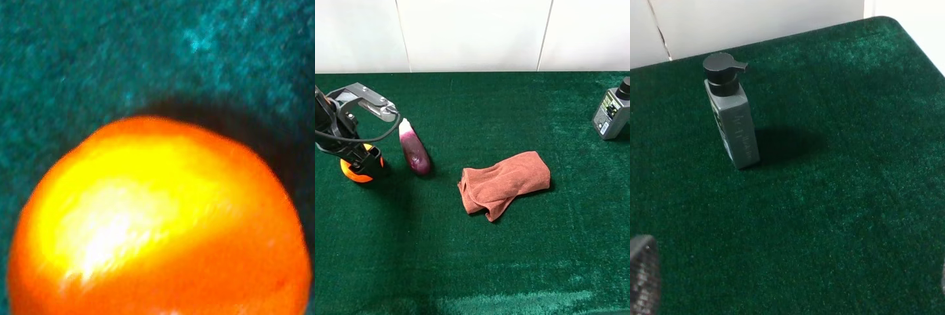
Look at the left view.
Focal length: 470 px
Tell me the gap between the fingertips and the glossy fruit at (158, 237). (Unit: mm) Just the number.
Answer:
28
